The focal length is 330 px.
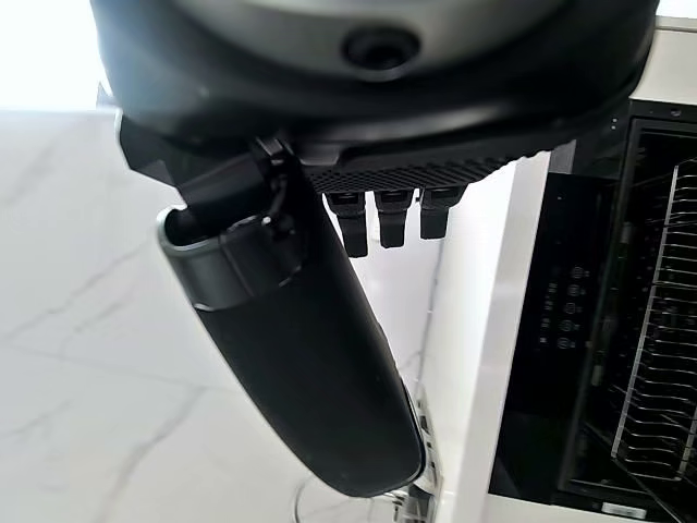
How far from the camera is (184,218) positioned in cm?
5.9

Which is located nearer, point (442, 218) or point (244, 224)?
point (244, 224)

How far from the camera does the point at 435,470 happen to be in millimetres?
573

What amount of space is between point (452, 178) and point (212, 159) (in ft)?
0.181

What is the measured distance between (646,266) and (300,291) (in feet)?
1.787

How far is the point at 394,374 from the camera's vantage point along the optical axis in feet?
0.269

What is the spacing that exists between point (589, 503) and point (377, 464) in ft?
1.851

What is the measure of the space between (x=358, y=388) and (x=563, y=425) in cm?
51.6

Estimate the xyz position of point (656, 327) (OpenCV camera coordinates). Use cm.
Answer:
(41.1, 7.4, 43.0)

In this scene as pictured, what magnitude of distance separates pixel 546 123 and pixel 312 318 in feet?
0.171

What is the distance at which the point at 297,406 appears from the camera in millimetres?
72

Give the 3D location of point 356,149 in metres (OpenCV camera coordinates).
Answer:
(0.002, -0.021, 0.056)

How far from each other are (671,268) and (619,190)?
0.402ft

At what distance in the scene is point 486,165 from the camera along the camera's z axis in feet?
0.217

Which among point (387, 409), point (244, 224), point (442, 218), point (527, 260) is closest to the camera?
point (244, 224)

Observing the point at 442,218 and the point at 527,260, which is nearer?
the point at 442,218

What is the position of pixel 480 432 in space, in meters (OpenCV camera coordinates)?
(0.177, 0.211, 0.431)

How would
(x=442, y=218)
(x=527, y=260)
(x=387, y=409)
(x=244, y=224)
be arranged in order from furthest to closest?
(x=527, y=260) > (x=442, y=218) > (x=387, y=409) > (x=244, y=224)

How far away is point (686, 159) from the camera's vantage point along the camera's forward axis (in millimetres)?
409

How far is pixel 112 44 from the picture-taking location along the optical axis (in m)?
0.043

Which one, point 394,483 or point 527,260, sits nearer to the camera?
point 394,483

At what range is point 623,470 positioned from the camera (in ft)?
1.457

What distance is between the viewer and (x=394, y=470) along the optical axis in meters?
0.088
